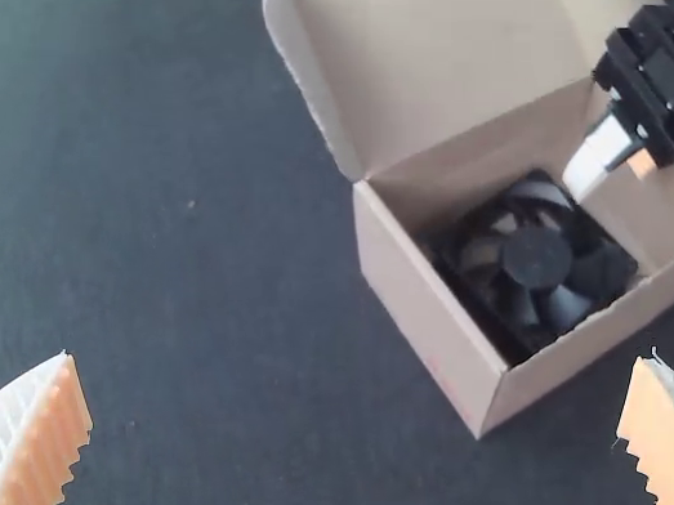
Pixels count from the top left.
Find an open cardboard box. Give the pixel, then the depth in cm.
(431, 325), 35.0 cm
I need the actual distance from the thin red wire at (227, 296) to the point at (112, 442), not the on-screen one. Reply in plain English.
The camera can't see the thin red wire from here.
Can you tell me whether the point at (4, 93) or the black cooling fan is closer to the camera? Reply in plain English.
The black cooling fan, I think.
